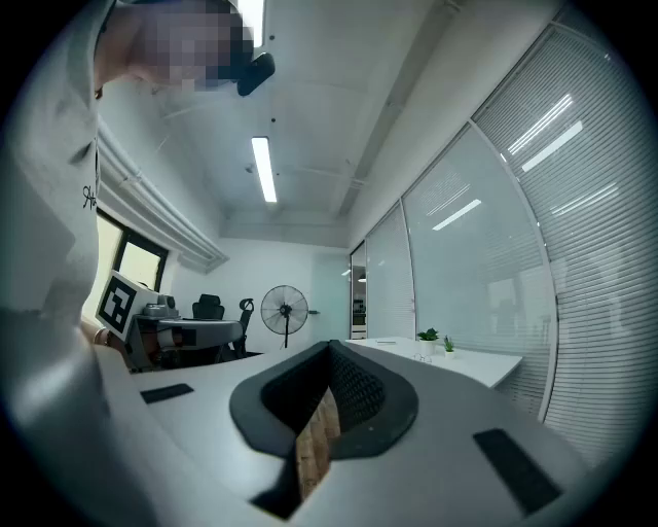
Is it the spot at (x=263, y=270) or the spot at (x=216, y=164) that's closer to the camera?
spot at (x=216, y=164)
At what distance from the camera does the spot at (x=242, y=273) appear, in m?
3.00
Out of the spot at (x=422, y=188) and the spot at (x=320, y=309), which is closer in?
spot at (x=422, y=188)
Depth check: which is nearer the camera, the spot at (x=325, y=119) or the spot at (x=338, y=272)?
spot at (x=325, y=119)
